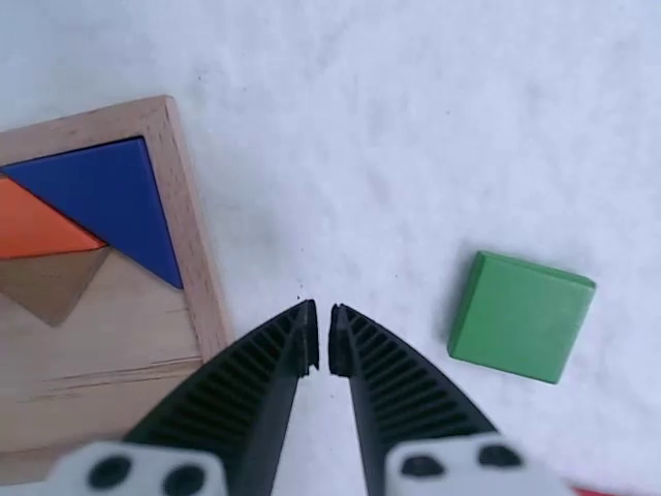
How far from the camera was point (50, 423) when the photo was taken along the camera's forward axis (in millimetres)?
172

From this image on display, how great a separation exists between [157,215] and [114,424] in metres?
0.084

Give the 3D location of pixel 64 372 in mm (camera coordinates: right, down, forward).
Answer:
(-98, 44, 166)

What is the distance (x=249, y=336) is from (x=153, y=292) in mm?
60

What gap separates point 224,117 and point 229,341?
7.2 cm

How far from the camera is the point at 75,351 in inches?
6.45

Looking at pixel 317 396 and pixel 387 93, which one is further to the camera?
pixel 317 396

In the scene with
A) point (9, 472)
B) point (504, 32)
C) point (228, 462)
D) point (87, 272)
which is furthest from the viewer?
point (9, 472)

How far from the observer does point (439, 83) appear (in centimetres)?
13.8

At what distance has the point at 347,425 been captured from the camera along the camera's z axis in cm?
16.7

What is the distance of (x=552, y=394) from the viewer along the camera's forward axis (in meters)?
0.160

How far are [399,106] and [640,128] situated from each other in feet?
0.234

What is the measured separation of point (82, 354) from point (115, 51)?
0.335ft

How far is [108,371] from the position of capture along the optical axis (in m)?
0.165

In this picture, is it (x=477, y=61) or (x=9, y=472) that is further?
(x=9, y=472)

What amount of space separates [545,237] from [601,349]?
1.72 inches

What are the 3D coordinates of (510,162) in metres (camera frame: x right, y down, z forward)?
(0.052, -0.026, 0.142)

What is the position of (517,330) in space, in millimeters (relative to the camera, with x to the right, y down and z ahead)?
(55, 25, 146)

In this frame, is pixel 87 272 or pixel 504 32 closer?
pixel 504 32

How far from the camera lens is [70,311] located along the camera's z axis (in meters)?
0.161

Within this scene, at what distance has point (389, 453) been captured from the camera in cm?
7.8

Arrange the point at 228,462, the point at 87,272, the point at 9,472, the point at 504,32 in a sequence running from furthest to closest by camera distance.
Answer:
the point at 9,472, the point at 87,272, the point at 504,32, the point at 228,462

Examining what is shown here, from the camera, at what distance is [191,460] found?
0.238 feet
